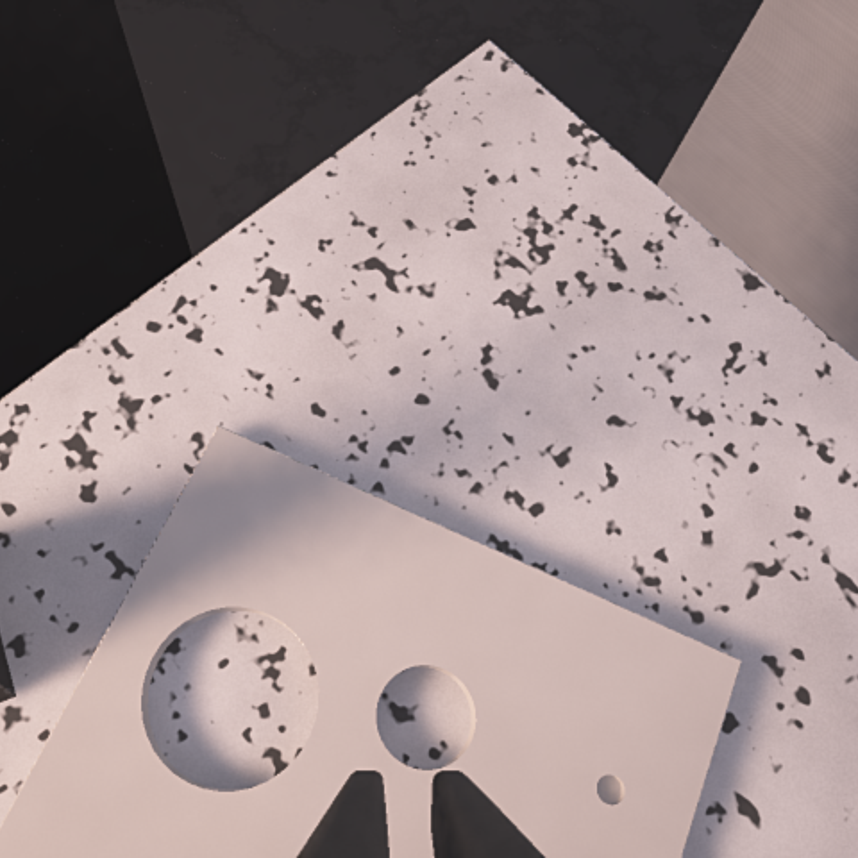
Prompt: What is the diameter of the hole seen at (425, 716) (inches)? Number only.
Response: 1.1

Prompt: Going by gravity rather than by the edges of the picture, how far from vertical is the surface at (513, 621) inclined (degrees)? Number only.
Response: 90

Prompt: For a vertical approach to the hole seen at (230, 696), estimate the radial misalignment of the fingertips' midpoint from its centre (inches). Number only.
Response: 1.8

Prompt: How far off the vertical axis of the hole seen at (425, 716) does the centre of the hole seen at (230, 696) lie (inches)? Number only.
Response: 2.1

